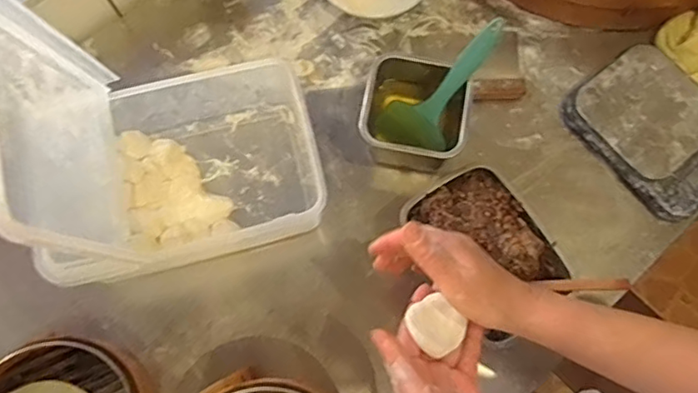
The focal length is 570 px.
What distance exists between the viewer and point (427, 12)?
0.771 meters

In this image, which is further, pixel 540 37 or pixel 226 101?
pixel 540 37

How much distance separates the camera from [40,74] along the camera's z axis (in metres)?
0.512

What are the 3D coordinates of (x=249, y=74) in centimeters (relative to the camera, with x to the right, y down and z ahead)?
(-11.4, -14.1, 65.8)

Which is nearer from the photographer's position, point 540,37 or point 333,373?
point 333,373

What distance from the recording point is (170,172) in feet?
2.257

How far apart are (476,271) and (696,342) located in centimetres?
16.6

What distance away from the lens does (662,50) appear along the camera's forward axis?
28.36 inches

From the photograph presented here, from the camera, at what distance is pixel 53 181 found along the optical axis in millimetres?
492

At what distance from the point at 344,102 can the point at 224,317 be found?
11.88 inches

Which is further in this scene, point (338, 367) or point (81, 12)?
point (81, 12)

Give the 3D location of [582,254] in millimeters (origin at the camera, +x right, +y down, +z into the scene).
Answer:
(282, 70, 675)

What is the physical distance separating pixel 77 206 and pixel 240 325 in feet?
0.760

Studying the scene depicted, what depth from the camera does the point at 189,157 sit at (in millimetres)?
706

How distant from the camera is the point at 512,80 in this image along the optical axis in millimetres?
723

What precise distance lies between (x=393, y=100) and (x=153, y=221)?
12.64 inches

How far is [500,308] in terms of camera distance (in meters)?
0.443

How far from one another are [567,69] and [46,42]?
0.610 metres

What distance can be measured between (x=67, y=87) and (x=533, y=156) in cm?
52.8

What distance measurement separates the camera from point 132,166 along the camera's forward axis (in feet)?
2.239

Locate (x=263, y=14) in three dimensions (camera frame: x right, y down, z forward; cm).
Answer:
(-11.5, -24.7, 76.9)
